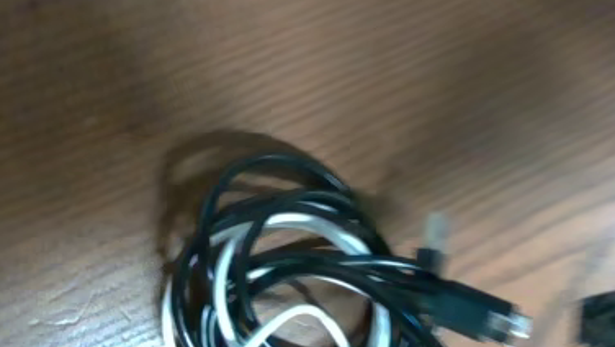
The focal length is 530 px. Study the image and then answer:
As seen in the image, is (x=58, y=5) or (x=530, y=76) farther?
(x=530, y=76)

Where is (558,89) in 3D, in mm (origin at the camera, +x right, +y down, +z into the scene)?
(106, -35, 234)

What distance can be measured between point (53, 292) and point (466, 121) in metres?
0.16

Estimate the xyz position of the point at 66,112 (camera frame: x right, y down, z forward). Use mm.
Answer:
(-71, -18, 154)

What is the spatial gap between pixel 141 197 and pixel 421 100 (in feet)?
0.36

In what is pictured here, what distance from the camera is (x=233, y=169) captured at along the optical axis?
0.17 m

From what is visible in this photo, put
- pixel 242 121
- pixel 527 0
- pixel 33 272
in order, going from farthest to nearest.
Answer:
pixel 527 0, pixel 242 121, pixel 33 272

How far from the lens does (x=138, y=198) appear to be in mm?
162

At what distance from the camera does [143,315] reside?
0.16 metres

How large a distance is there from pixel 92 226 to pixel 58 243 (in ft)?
0.04

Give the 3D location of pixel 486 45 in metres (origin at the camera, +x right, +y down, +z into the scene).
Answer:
(0.070, -0.050, 0.218)

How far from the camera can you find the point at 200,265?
0.531 feet

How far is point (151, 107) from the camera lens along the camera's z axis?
6.48 inches

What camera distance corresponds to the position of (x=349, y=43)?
7.61 inches

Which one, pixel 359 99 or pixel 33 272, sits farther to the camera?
pixel 359 99

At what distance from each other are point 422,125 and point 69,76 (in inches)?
4.90

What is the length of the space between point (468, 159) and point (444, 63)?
0.04m

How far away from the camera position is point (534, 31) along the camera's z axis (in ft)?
0.75

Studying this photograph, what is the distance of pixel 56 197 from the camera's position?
15.2cm

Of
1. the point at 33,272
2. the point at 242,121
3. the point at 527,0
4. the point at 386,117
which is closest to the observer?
the point at 33,272

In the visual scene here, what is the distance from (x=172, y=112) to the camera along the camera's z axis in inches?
6.58

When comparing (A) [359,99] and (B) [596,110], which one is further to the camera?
(B) [596,110]

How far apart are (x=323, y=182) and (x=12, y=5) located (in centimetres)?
10.8
